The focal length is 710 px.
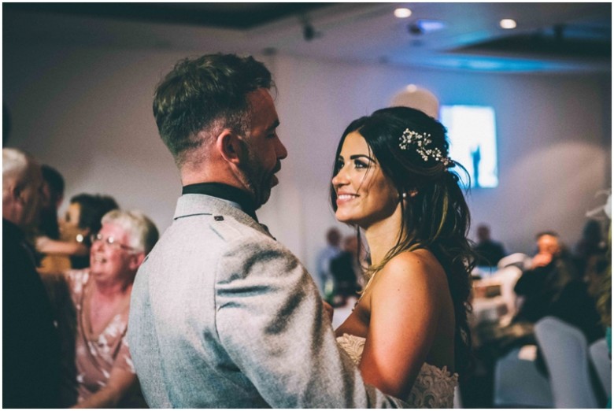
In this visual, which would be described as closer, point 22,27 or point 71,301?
point 71,301

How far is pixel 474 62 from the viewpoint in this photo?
10344 mm

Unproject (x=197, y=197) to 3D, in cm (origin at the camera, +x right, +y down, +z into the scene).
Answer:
(-21, -2, 138)

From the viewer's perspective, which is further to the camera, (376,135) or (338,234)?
(338,234)

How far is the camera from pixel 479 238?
10414 mm

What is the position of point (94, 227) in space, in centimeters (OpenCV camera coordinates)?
(-104, 11, 348)

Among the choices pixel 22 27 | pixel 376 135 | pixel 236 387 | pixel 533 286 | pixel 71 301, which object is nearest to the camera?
pixel 236 387

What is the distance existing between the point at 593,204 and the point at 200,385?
12101 mm

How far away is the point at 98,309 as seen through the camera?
2.76 metres

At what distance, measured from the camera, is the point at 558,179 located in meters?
11.9

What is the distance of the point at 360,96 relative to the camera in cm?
1003

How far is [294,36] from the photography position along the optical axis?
815 cm

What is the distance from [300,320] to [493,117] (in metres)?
10.4

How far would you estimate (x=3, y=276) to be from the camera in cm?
229

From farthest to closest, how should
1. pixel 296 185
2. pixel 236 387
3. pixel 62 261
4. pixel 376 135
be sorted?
pixel 296 185 → pixel 62 261 → pixel 376 135 → pixel 236 387

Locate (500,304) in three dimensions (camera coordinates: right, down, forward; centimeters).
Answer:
(172, 88, 632)

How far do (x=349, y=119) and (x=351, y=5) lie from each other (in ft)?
10.4

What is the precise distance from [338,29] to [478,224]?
4.50m

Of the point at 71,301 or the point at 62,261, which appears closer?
the point at 71,301

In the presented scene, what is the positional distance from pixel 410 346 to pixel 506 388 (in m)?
4.67

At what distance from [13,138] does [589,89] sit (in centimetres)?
922

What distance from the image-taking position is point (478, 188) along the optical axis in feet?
36.0

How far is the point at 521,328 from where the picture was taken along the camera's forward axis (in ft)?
19.1
